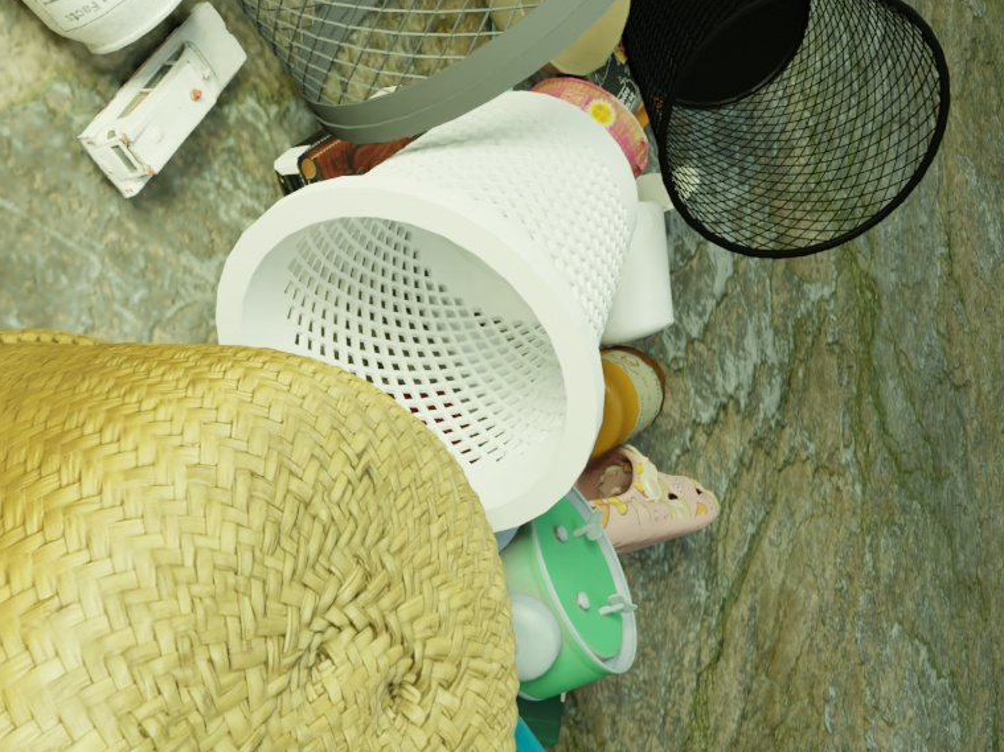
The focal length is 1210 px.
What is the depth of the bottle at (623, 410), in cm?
89.5
